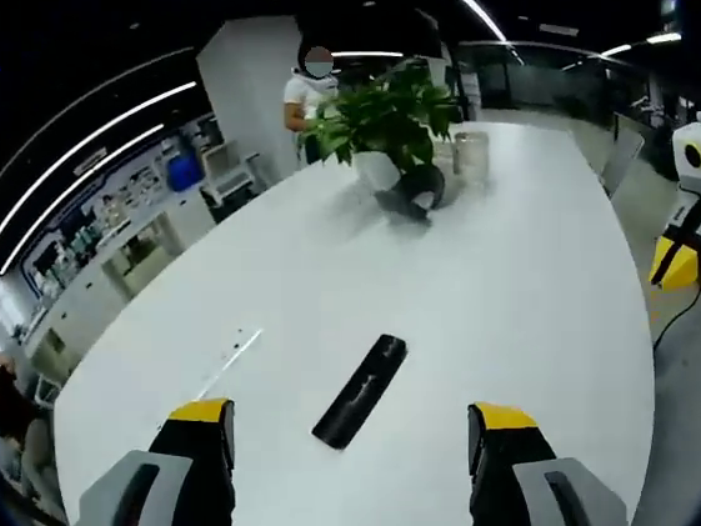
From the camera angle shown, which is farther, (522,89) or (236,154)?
(522,89)

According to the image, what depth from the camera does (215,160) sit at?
1990mm

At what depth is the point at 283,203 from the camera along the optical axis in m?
0.822

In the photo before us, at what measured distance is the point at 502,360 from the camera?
252mm

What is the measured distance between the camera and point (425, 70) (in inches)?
19.58

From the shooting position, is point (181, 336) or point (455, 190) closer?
point (181, 336)

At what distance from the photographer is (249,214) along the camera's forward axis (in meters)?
0.840

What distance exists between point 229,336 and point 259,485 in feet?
0.836

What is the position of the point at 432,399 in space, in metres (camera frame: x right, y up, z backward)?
(0.088, -0.145, -0.245)

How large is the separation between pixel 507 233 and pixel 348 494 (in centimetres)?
47.5

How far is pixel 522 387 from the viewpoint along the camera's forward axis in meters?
0.217

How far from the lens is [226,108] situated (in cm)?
227.6

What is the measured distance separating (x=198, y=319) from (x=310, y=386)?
308 millimetres

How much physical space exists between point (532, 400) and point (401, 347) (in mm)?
169

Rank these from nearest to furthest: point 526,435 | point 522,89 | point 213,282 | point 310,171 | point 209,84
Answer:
point 526,435, point 213,282, point 310,171, point 209,84, point 522,89

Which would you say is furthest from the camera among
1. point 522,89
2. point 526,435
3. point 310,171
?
point 522,89

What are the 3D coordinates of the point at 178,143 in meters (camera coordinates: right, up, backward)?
(-3.018, 2.124, -3.555)

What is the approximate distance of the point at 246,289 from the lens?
1.626 ft

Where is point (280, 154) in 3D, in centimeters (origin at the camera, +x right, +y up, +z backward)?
(-66.9, 104.1, -231.7)

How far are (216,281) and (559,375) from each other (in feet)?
2.122

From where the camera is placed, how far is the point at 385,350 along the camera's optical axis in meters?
0.297

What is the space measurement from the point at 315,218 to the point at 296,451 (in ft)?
1.765

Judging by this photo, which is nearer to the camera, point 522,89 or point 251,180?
point 251,180
